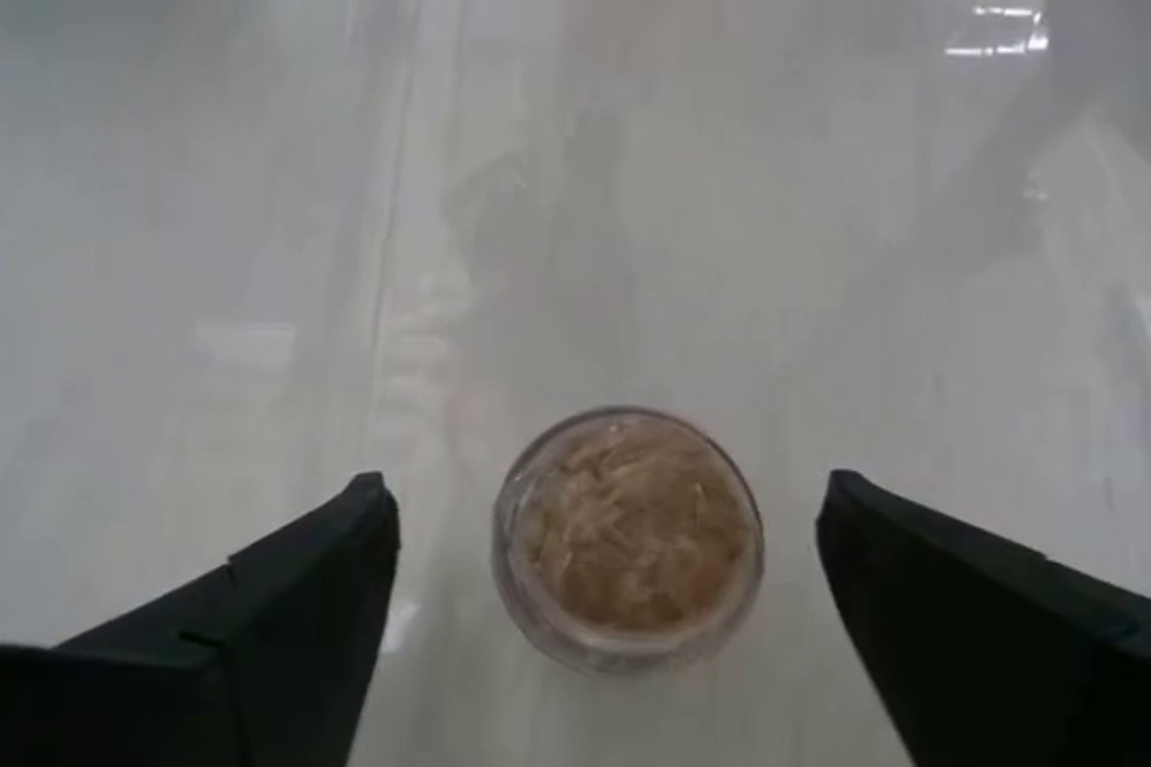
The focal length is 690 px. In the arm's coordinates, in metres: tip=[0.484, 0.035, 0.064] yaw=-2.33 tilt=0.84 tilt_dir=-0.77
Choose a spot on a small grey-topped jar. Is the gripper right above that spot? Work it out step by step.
Small grey-topped jar: at (627, 531)
Going straight down, the gripper lands at: (607, 509)
Error right in the picture ≈ 0.001 m
Error up in the picture ≈ -0.009 m
Picture right, in the arm's axes = (cos(yaw), sin(yaw)) = (cos(-2.33), sin(-2.33)) = (-0.688, -0.725)
Picture up, in the arm's axes = (-sin(yaw), cos(yaw)) = (0.725, -0.688)
Move = error right * picture right + error up * picture up = 0.001 * (-0.688, -0.725) + (-0.009) * (0.725, -0.688) = (-0.007, 0.005) m
Target = tip + move = (0.484, 0.035) + (-0.007, 0.005) = (0.477, 0.040) m
Distance to move = sqrt((-0.007)^2 + 0.005^2) = 0.009 m
Lined up (within 0.02 m)? 0.009 < 0.02, so yes
